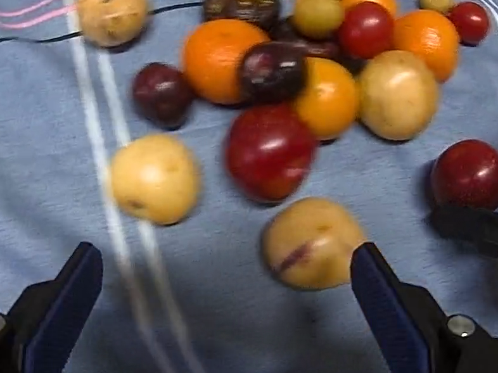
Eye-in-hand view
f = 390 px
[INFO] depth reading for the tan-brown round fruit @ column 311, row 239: 14.3 cm.
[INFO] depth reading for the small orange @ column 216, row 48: 17.9 cm.
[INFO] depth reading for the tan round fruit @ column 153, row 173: 15.1 cm.
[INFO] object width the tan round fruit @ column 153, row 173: 3.8 cm.
